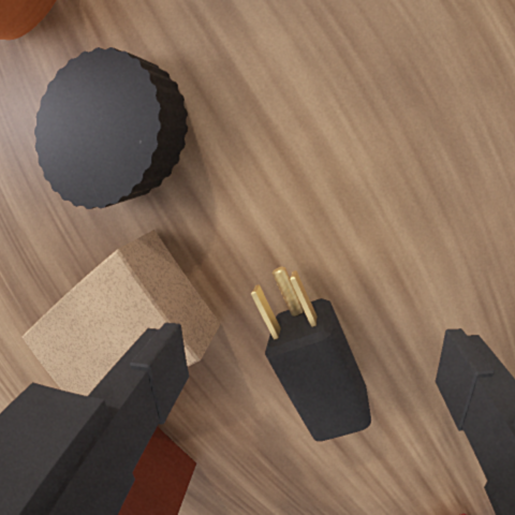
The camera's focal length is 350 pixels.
<question>How far is it from the fingertips to the box at [119, 314]?</question>
<answer>6.4 centimeters</answer>
<question>how far r the fingers from the plug</question>
<answer>1.1 centimeters</answer>
<question>How far should you strafe to line up with the cap?</question>
<answer>left 6.2 centimeters</answer>
